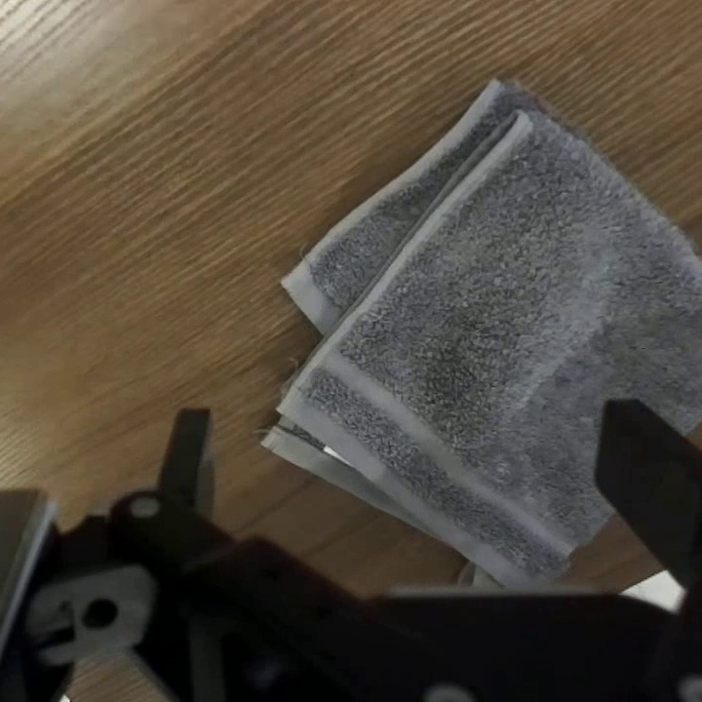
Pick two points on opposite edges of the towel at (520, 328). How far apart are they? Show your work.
True size ≈ 18.0 cm
Opposite edges: (365, 501), (641, 195)
Size in the image = sqrt((641 - 365)^2 + (501 - 195)^2) = 412 px
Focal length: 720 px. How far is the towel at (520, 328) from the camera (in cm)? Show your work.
Depth = focal length * true size / size in the image = 720 * 18.0 / 412 = 31.5 cm
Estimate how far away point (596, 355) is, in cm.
30.5
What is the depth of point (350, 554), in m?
0.377
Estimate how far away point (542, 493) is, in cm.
32.0
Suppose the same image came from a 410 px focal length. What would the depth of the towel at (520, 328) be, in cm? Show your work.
Depth = focal length * true size / size in the image = 410 * 18.0 / 412 = 17.9 cm
